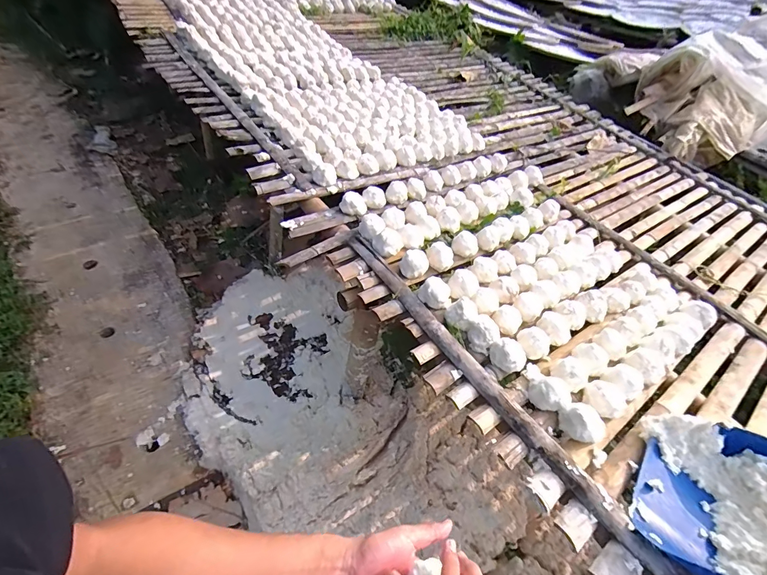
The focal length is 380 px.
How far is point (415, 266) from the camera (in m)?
0.953
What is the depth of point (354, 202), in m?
1.109
